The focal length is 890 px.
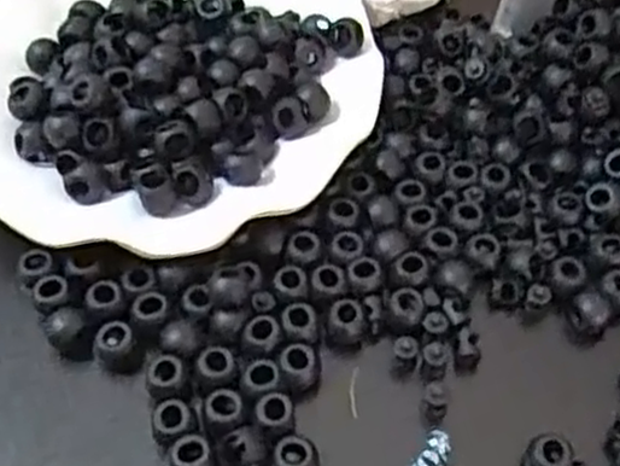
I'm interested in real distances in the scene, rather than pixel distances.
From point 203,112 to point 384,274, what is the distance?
0.308ft

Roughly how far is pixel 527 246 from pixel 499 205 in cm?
2.0

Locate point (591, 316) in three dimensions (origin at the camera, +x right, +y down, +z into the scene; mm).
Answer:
(101, 30, 313)

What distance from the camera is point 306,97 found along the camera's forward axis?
35.5cm

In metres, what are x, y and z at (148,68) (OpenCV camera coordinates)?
(-0.064, -0.066, 0.356)

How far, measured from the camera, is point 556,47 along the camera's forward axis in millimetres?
356

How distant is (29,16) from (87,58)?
0.158 feet

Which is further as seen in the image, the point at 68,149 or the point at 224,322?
the point at 68,149

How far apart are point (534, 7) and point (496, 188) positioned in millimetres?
82

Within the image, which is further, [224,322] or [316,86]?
[316,86]

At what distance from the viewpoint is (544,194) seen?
1.131 ft

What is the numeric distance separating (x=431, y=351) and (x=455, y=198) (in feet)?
0.225

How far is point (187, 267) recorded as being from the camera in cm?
32.0

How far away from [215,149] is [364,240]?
68mm

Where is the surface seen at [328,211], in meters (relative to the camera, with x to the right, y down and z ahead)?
(0.007, -0.008, 0.338)

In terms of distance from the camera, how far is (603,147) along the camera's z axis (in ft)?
1.130

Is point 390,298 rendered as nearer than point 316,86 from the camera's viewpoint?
Yes

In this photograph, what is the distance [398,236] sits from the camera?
1.087 feet

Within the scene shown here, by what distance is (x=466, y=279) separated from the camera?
0.321 metres

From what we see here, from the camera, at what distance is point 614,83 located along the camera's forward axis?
13.45 inches

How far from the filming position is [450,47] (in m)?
0.382
